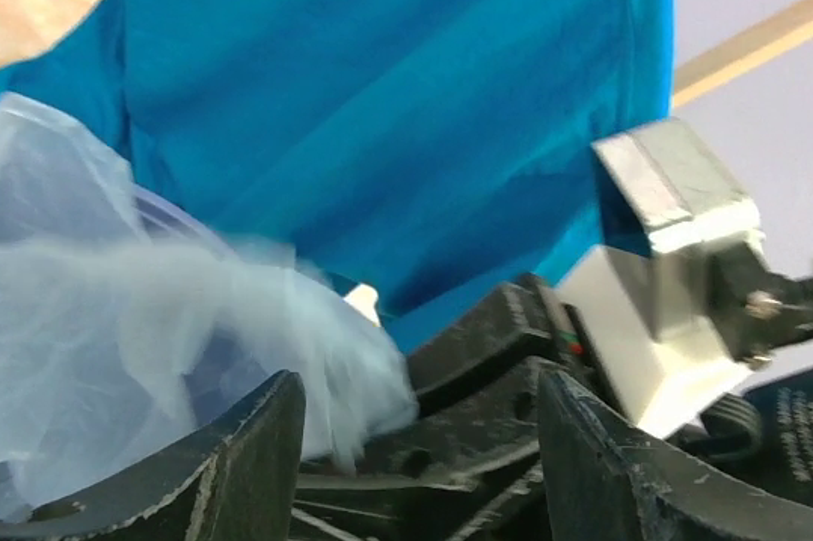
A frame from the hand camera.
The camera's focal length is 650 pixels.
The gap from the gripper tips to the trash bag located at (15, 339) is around 4 in.
